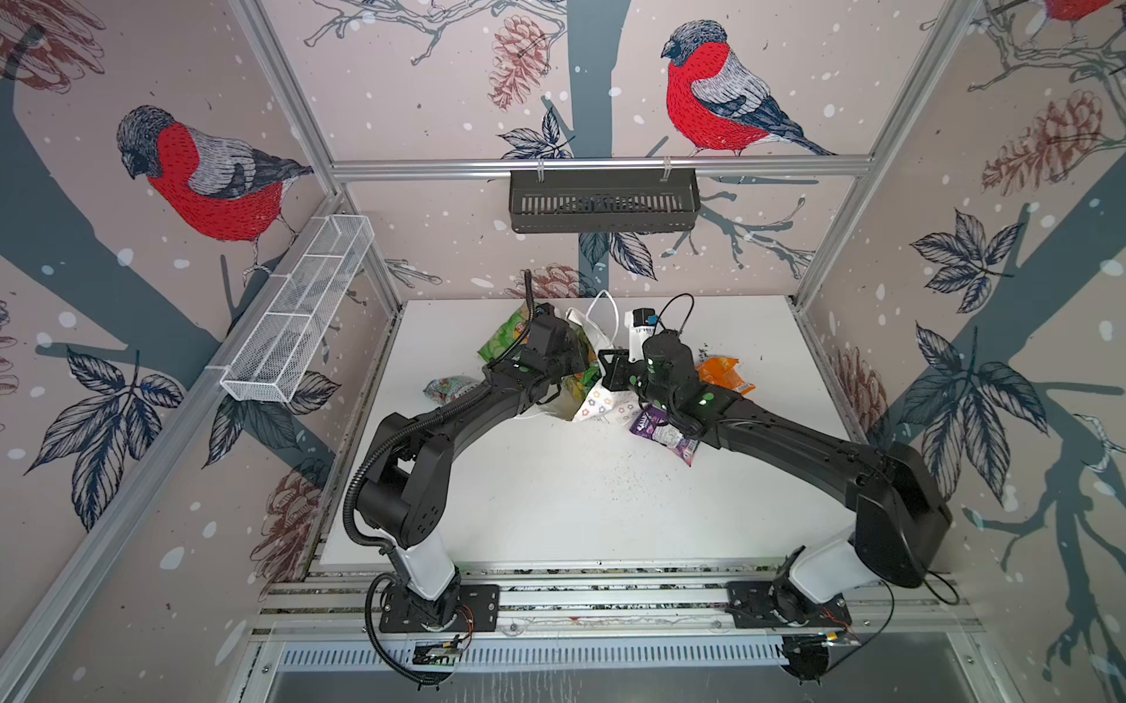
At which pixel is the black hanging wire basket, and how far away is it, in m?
(540, 204), 0.948 m
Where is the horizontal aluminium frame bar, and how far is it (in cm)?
(529, 165), 94.5 cm
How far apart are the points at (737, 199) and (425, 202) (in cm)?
75.6
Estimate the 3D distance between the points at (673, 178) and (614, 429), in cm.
57.4
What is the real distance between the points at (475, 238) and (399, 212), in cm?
19.0
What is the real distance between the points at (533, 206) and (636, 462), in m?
0.61
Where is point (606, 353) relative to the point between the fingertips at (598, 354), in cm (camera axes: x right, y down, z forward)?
1.3, -0.2, -2.7
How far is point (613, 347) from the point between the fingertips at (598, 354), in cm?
3.8
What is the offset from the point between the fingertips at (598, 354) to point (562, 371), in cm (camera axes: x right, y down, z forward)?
-6.7, 3.0, -3.1
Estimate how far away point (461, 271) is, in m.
1.20
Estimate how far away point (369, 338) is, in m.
1.17
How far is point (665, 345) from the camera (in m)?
0.62
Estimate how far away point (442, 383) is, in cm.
99.0
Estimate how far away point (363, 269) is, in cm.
112.7
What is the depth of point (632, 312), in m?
0.73
